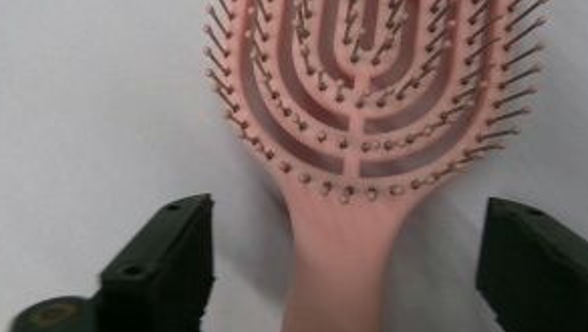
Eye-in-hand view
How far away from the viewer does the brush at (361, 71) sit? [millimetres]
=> Around 100 mm
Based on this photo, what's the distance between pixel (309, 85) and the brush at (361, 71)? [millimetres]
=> Around 12 mm
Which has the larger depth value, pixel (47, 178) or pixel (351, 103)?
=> Pixel (47, 178)
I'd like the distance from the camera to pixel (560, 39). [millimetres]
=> Around 110 mm
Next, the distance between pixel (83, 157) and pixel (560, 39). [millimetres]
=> Around 128 mm
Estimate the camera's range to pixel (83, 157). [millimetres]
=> Around 120 mm
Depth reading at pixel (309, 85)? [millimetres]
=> Around 101 mm
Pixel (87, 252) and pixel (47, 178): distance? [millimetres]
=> Around 23 mm
